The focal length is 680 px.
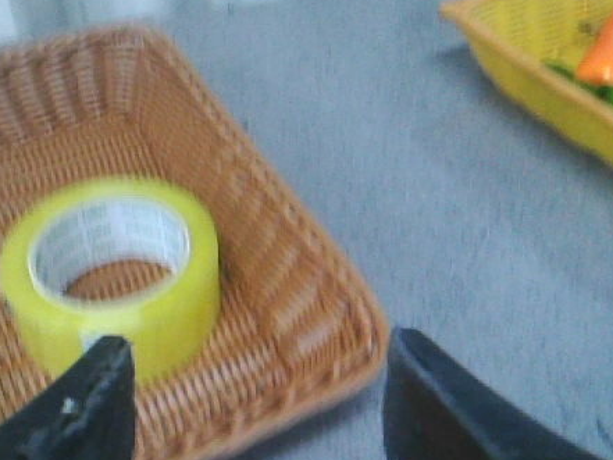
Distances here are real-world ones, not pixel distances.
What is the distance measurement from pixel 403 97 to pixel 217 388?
0.990 ft

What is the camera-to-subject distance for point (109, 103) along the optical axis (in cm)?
49.1

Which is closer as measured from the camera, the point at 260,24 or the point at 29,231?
the point at 29,231

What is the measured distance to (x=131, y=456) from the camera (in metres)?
0.113

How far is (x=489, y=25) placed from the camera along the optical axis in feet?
1.775

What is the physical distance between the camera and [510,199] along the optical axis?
0.474 m

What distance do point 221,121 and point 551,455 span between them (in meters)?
0.355

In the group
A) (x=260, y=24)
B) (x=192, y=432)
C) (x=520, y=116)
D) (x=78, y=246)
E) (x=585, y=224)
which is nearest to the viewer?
(x=192, y=432)

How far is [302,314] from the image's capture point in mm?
349

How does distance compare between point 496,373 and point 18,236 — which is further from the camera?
point 496,373

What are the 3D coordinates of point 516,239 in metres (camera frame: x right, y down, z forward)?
(0.133, 0.006, 0.449)

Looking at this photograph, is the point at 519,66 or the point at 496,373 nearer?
the point at 496,373

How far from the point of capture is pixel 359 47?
0.598 m

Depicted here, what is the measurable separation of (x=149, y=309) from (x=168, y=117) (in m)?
0.176

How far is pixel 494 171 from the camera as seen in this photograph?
0.493 metres

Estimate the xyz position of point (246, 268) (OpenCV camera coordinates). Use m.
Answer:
(-0.034, 0.022, 0.382)

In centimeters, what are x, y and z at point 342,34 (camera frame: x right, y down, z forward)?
(3.2, -17.4, 61.1)

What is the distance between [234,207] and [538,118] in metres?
0.271

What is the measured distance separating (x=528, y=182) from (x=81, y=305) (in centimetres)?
31.8

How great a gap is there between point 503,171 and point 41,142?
324 millimetres

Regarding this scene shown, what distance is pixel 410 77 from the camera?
22.44 inches

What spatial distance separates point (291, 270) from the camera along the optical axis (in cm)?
35.6

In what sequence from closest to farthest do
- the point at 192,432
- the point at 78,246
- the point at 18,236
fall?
1. the point at 192,432
2. the point at 18,236
3. the point at 78,246
